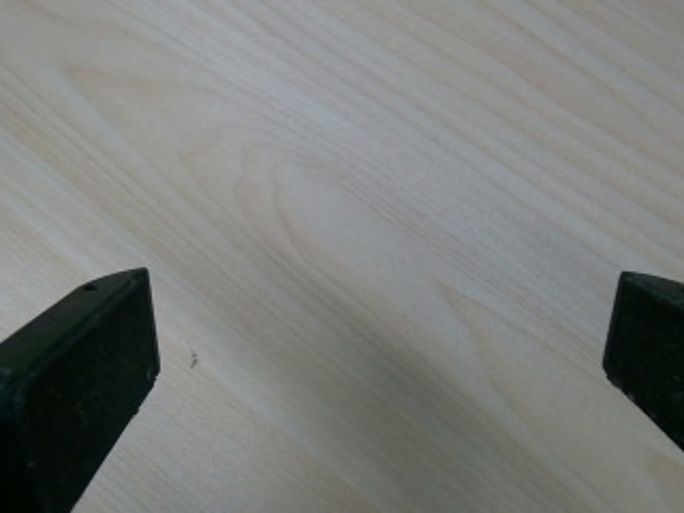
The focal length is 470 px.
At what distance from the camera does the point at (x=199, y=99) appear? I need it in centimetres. 17.0 cm
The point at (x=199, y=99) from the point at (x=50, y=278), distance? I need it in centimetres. 8.2 cm
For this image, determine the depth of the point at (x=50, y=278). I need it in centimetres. 15.6 cm
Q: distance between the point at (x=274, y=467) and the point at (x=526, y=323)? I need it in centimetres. 9.4 cm
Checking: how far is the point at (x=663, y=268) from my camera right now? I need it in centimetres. 16.1 cm
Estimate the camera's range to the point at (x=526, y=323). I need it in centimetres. 15.6 cm
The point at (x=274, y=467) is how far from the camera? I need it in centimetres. 14.5 cm
